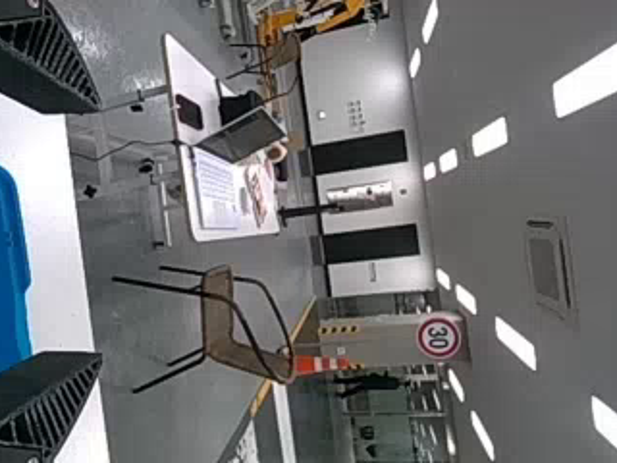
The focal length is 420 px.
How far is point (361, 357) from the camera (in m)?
7.79
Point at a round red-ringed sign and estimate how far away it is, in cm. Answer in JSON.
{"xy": [436, 334], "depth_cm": 451.2}
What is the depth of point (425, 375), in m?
9.42
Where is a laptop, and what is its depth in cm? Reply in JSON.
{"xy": [253, 130], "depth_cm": 129.4}
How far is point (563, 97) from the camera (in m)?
2.99
